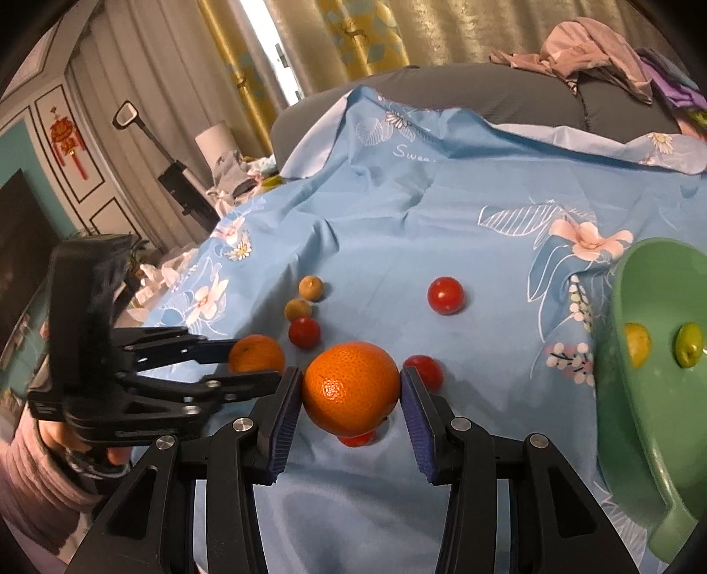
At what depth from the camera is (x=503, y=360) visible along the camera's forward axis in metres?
0.171

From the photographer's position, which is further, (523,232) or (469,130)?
(469,130)

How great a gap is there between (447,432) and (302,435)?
139mm

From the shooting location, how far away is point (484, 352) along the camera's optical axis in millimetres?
182

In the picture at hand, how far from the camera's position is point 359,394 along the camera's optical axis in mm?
100

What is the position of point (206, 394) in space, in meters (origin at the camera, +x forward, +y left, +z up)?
(0.127, 0.079, -0.050)

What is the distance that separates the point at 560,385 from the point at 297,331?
0.206 metres

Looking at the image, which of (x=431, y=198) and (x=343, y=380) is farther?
(x=431, y=198)

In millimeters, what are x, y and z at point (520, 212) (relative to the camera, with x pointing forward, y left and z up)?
(231, -173, 93)

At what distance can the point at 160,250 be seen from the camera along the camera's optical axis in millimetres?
1963

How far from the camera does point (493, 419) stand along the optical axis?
145 mm

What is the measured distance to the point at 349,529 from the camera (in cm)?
11.0

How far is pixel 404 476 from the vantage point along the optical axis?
0.447 ft

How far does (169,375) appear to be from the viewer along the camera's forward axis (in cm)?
26.9

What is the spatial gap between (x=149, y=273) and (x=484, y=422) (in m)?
1.034

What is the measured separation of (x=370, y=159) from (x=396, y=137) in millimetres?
79

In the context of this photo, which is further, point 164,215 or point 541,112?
point 164,215

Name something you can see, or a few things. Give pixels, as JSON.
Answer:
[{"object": "green bowl", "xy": [641, 398]}]
